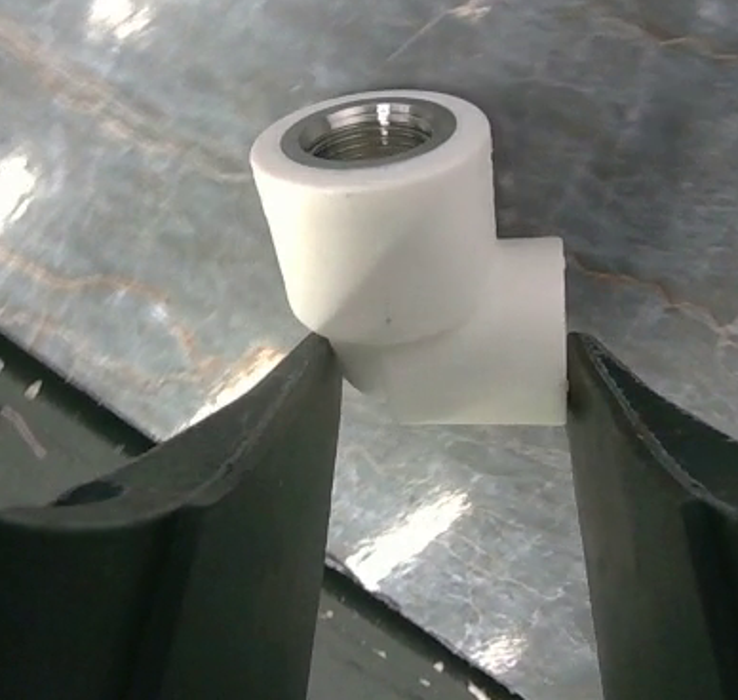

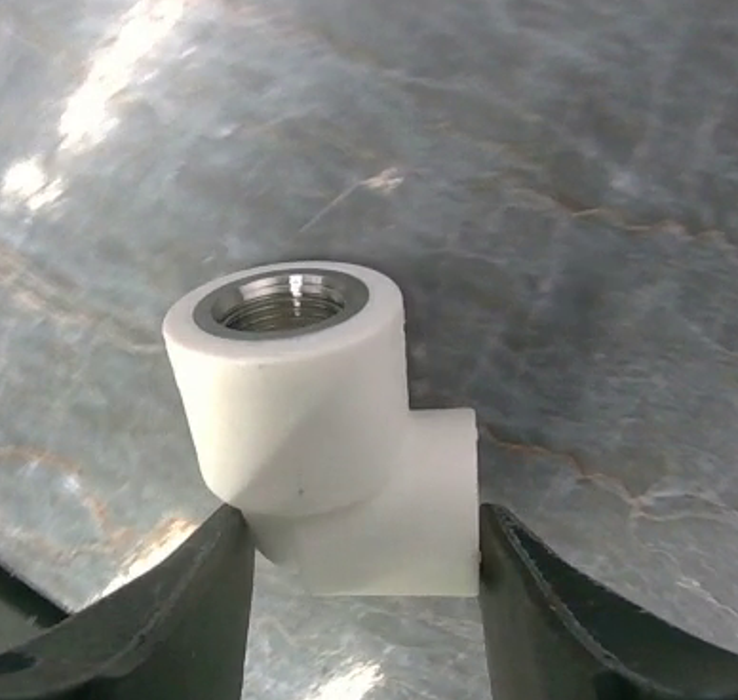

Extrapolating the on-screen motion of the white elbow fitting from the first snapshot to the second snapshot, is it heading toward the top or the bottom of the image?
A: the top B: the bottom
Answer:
B
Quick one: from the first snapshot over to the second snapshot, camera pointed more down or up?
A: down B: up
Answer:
B
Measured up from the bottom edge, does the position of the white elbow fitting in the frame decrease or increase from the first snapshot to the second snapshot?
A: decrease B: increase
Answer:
A
